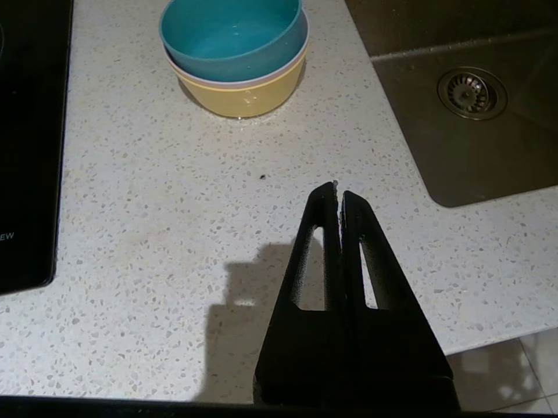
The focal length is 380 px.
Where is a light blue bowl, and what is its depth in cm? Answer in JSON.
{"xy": [231, 39], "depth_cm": 34.1}
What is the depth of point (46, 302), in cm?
26.4
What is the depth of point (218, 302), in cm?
26.2
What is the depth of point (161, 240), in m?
0.283
